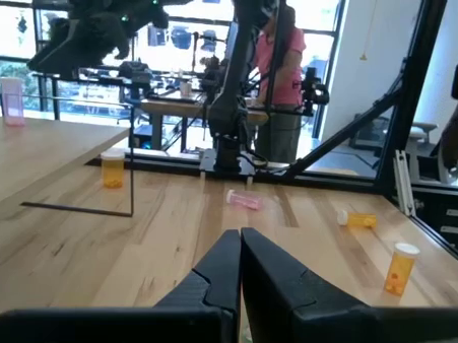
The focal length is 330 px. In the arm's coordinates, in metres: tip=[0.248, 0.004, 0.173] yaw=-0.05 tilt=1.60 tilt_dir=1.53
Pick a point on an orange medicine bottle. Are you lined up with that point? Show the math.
Orange medicine bottle: pixel (404, 254)
Where the gripper would land if lowered vertically: below the image
Gap right in the image: about 0.231 m
Gap up in the image: about 0.242 m
Image right, in the arm's axes = (cos(yaw), sin(yaw)) = (cos(-0.05), sin(-0.05)) = (0.999, -0.050)
Image up, in the arm's axes = (-sin(yaw), cos(yaw)) = (0.050, 0.999)
Move = gap right * image right + gap up * image up = 0.231 * (0.999, -0.050) + 0.242 * (0.050, 0.999) = (0.243, 0.230) m
New position = tip + move = (0.248, 0.004) + (0.243, 0.230) = (0.491, 0.234) m
Length of the move = sqrt(0.243^2 + 0.230^2) = 0.335 m
Lined up (within 0.02 m)? 0.335 >= 0.02, so no
